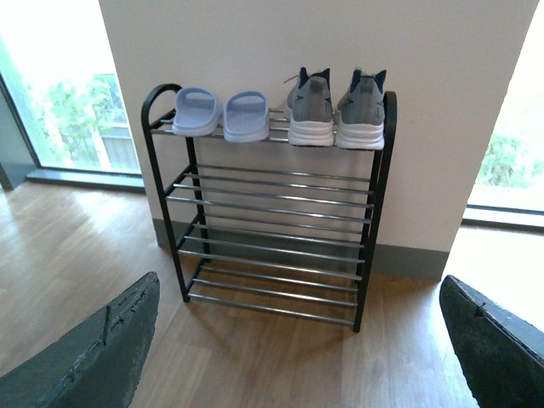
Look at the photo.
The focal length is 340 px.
Input: The slipper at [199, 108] stays put; if you carried the shoe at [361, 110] there, would you move it right or left across the image?
Output: left
Input: Robot gripper fingers open to 0.057 m: is the shoe too wide to fit between them? Answer yes or no.
Output: yes
Input: The slipper is where the rack at [324, 224] has to end up. Which way does it move, left or right?
Output: left
